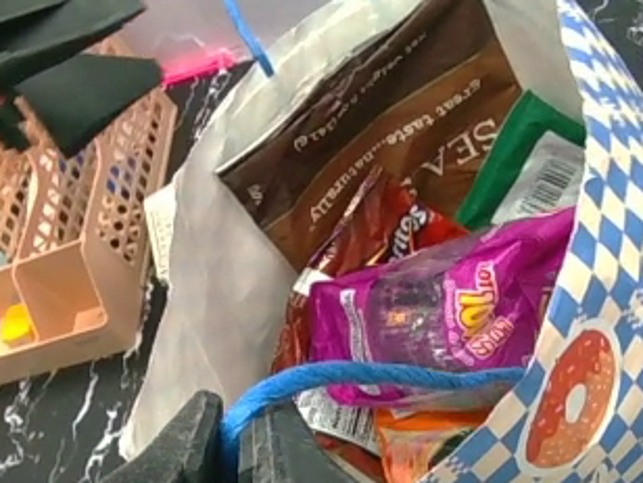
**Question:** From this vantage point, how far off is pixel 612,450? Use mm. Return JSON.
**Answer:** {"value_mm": 293}

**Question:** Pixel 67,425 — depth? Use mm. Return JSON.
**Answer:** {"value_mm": 713}

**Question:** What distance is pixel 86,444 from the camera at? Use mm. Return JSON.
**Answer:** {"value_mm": 687}

